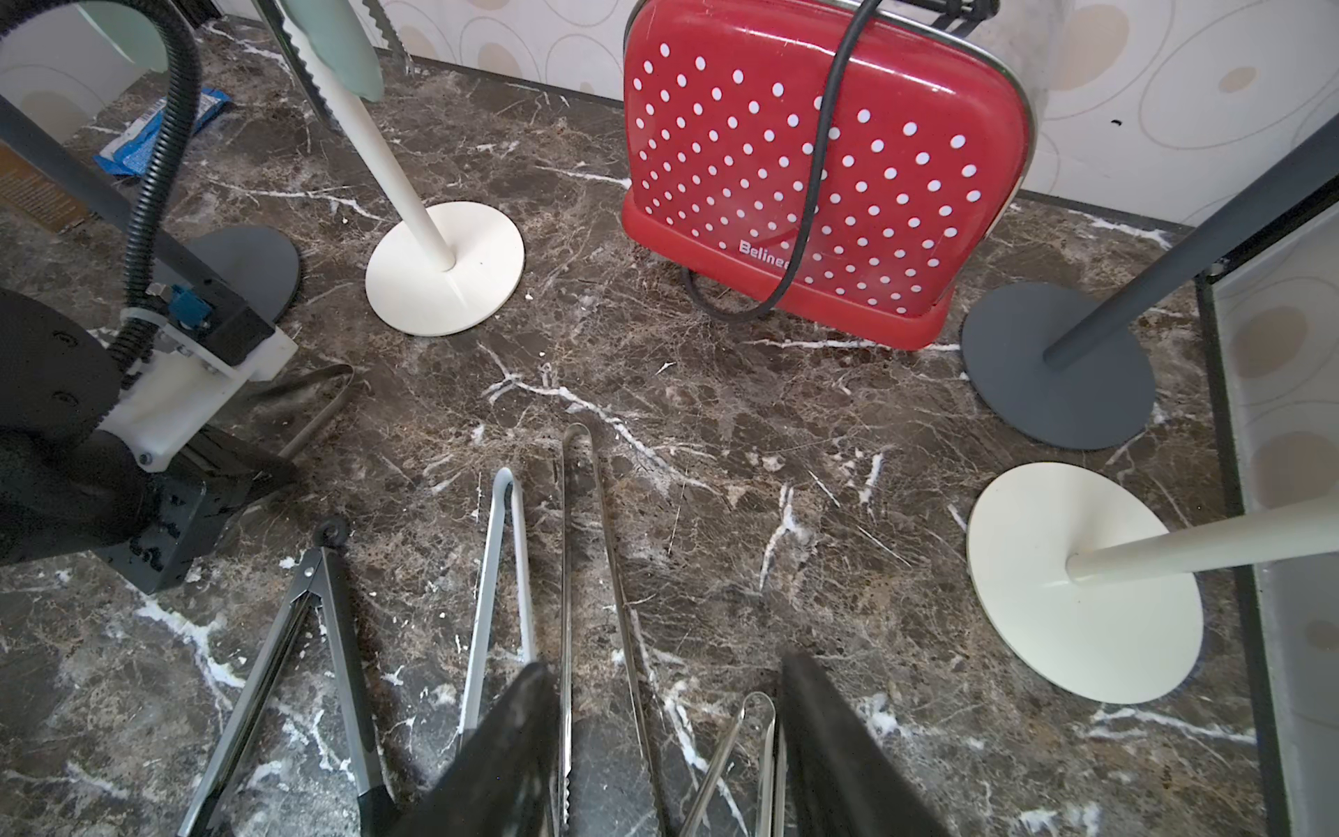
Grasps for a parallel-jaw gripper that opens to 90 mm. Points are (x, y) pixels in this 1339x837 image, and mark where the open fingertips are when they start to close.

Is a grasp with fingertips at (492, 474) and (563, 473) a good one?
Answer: No

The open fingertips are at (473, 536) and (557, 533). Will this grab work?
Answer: Yes

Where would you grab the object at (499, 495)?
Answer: [[474, 591], [552, 591]]

